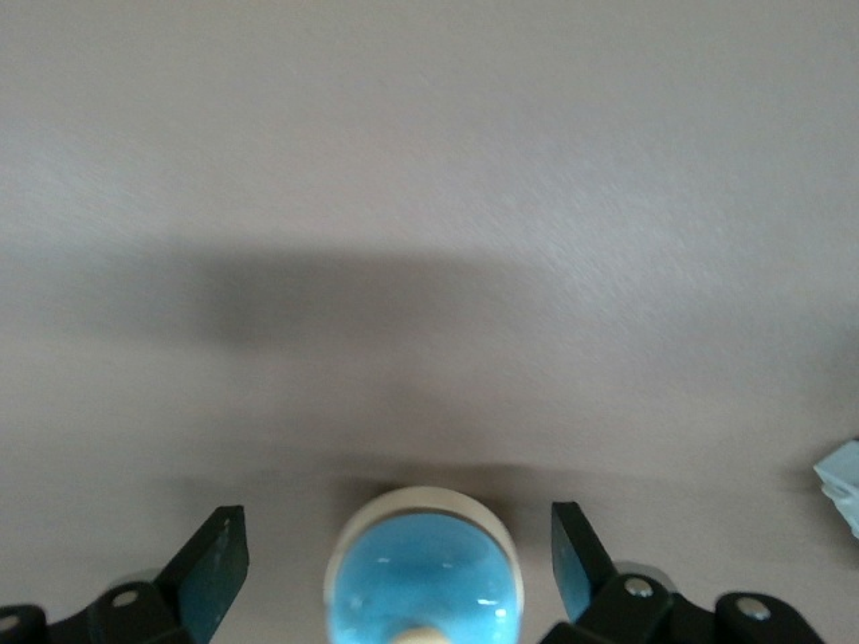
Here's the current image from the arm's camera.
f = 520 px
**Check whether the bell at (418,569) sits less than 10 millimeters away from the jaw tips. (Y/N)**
N.

